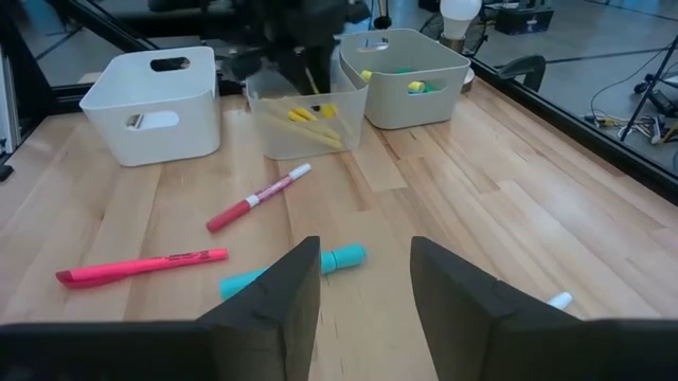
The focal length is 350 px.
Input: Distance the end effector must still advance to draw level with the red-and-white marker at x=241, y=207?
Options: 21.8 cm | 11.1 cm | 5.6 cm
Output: 21.8 cm
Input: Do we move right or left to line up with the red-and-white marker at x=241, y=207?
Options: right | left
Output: left
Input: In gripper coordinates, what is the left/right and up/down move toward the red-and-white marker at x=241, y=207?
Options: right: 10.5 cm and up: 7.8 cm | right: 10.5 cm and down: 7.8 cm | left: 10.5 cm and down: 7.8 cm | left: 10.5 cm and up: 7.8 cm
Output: left: 10.5 cm and down: 7.8 cm
